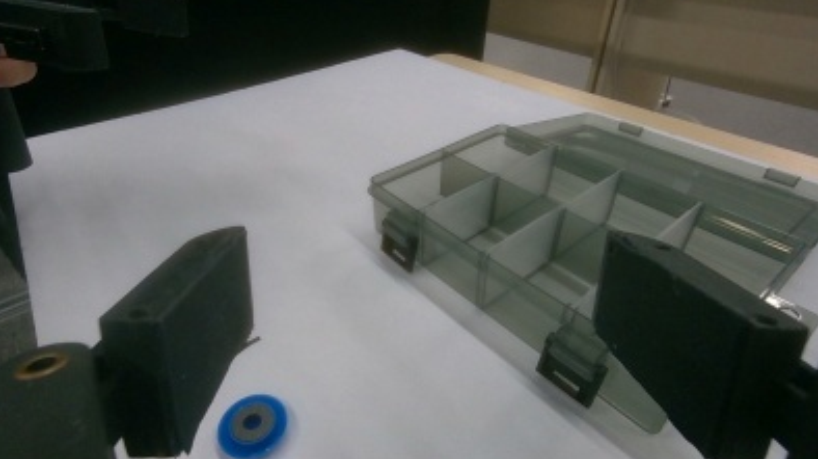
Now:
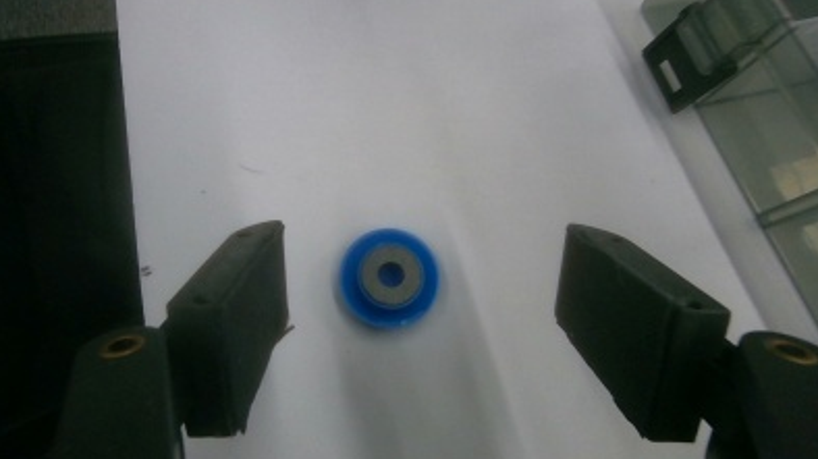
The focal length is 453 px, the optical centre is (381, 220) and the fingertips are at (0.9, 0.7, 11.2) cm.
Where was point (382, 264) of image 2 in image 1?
[251, 414]
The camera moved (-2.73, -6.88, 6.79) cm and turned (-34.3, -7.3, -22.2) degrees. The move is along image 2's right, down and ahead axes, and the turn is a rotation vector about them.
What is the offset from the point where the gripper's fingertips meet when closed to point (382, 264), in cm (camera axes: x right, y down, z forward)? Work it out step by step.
Match in image 1: (251, 414)
Lens distortion: small
Without the rotation = (251, 414) rotated by (34.3, 7.3, 22.2) degrees = (308, 87)
Parallax in y = 87 - 264 = -177 px
Pixels from centre = 87 - 220 = -133 px
Depth = (focal length * move down - pixels from centre * move ahead) / parallax = (453 * (-6.88) - (-133) * 6.79) / (-177) = (-3116.64 - (-903.07)) / (-177) = -2213.57 / (-177) = 12.5 cm
Right of the camera = (x - centre x) * depth / focal length = (382 - 381) * 12.5 / 453 = 0.0 cm
Down from the camera = (y - centre y) * depth / focal length = (264 - 220) * 12.5 / 453 = 1.2 cm
Offset = (right, down, depth) - fingertips = (0.0, 1.2, 12.5) - (0.9, 0.7, 11.2) = (-0.9, 0.5, 1.3) cm
If I closed now, would that point be between the fingertips? maybe
